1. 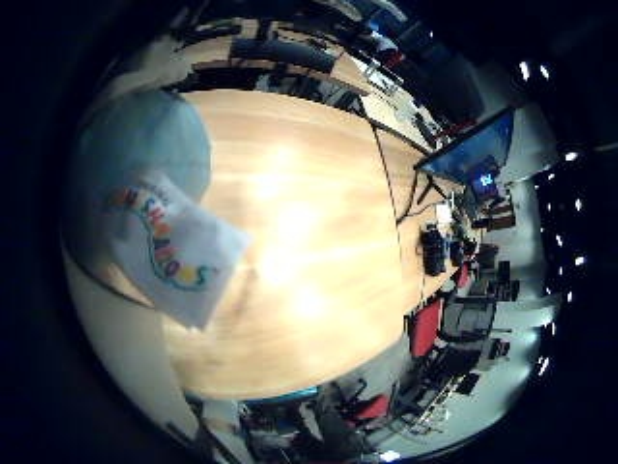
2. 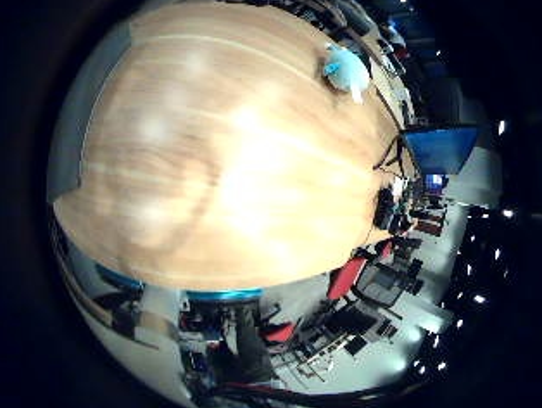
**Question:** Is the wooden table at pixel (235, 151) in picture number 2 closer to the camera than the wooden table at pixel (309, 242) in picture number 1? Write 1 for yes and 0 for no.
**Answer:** 1

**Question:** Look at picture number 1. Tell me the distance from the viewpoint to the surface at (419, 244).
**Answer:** 51.5cm

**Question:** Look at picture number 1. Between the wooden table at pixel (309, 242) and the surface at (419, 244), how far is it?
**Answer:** 48.7cm

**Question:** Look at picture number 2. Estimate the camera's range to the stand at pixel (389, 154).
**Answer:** 48.7cm

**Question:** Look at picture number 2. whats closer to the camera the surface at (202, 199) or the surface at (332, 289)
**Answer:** The surface at (202, 199)

